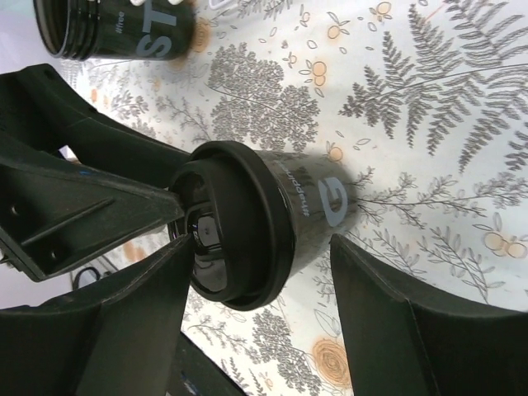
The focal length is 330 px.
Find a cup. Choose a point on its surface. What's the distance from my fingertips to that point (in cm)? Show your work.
Where the fingertips would meet: at (261, 243), depth ≈ 14.9 cm
Cup: at (79, 29), depth ≈ 23.4 cm
Forward = object depth - fingertip depth = 23.4 - 14.9 = 8.5 cm
Right of the fingertips ≈ -13.4 cm
Down from the fingertips ≈ -14.5 cm
Distance = √(forward² + right² + down²) = √(8.5² + (-13.4)² + (-14.5)²) = 21.5 cm
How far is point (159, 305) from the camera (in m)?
0.10
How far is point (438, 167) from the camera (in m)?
0.18
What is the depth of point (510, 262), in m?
0.17
